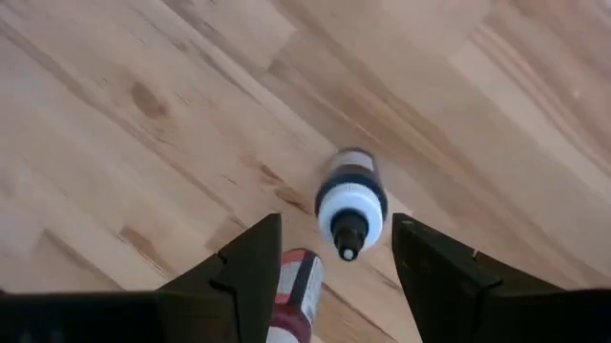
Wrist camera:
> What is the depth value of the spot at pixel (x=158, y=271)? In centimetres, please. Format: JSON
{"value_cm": 26.4}
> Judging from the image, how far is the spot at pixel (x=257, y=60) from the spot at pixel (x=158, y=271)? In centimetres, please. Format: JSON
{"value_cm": 19.5}
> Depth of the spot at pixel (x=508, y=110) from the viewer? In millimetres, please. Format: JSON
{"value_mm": 198}
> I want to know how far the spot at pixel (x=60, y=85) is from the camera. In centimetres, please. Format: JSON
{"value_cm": 23.7}
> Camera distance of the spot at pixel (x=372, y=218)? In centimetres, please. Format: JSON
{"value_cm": 13.0}
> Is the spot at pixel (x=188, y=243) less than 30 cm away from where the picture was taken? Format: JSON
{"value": true}
